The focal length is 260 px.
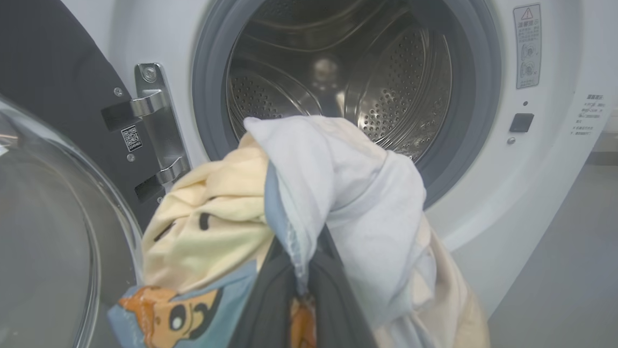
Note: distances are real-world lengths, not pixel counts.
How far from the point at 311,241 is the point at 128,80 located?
28.0cm

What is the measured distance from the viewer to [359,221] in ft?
0.30

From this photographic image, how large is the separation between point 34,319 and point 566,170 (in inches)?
21.19

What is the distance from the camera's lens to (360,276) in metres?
0.09

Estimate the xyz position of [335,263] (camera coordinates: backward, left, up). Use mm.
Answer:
(-71, -7, -24)

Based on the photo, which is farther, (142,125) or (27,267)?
(142,125)

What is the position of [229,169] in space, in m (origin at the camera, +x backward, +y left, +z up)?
(-0.091, 0.028, 0.002)

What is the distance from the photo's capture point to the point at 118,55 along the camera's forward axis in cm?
24.1

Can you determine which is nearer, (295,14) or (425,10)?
(425,10)

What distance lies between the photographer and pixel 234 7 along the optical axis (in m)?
0.23

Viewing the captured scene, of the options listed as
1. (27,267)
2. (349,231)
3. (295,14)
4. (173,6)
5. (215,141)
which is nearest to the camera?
(349,231)

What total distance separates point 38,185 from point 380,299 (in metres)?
0.22

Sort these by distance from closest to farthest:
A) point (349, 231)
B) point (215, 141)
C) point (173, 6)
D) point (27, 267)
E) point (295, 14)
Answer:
point (349, 231) → point (27, 267) → point (173, 6) → point (215, 141) → point (295, 14)

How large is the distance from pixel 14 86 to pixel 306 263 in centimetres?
20.4

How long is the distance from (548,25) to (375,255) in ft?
1.02

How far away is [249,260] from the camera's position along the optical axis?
0.278 feet

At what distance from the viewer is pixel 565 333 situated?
52.6 centimetres

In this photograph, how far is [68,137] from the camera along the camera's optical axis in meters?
0.18

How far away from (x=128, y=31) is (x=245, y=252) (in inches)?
10.44

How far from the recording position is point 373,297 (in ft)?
0.29

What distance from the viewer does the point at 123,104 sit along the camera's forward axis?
229mm

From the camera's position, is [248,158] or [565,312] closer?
[248,158]

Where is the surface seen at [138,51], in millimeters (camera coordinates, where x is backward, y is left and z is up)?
(-248, 166, 118)
